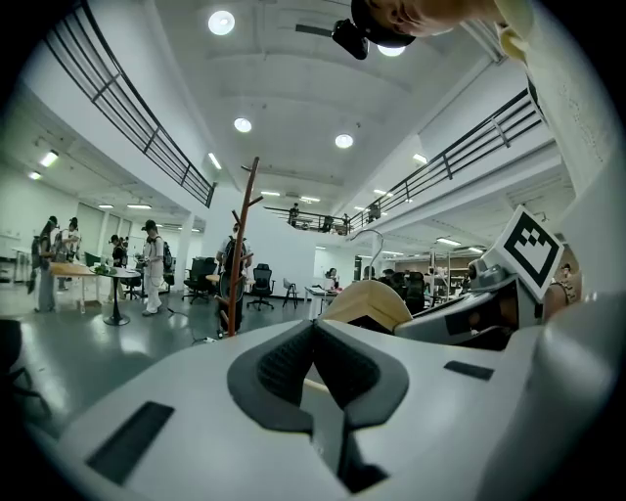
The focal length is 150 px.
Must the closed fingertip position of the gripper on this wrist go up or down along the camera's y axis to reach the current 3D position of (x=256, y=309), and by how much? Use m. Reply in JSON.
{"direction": "down", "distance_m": 1.548}

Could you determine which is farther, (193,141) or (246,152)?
(246,152)

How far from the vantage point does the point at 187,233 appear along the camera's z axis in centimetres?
389.7

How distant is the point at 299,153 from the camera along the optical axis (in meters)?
4.948

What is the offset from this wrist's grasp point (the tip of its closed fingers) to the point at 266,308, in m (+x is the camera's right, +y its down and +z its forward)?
(-1.222, 1.588, 3.585)

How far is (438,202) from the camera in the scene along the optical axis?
2637 mm

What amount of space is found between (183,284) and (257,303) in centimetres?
248.2

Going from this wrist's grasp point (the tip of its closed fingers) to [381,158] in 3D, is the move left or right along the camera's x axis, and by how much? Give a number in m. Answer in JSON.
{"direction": "right", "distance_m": 2.539}

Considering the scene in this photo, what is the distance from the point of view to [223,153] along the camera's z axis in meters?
4.768

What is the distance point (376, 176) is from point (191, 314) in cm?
738.0

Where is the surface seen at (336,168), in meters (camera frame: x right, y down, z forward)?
(1.014, -3.201, 5.550)

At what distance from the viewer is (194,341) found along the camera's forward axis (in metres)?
1.552

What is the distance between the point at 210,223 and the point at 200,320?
3.670 m

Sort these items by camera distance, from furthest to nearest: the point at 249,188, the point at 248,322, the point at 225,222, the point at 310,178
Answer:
the point at 310,178
the point at 225,222
the point at 248,322
the point at 249,188

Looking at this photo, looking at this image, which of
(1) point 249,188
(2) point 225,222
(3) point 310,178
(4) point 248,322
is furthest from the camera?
(3) point 310,178

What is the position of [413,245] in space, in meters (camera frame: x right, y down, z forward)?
(3.565, -0.083, 4.618)

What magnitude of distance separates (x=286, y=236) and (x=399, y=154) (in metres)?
4.991

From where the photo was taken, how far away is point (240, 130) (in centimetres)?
376.3

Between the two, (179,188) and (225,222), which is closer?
(179,188)

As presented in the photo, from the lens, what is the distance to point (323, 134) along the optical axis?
410.1cm

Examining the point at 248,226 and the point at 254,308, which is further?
the point at 248,226

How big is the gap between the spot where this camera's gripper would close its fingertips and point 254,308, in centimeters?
408.9

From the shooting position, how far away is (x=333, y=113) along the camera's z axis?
3.346 m

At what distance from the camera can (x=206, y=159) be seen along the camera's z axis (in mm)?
4558

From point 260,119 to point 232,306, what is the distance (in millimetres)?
5286

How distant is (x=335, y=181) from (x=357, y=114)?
3.150 meters

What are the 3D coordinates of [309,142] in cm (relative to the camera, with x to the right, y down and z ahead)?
(-8.2, -360.5, 444.5)
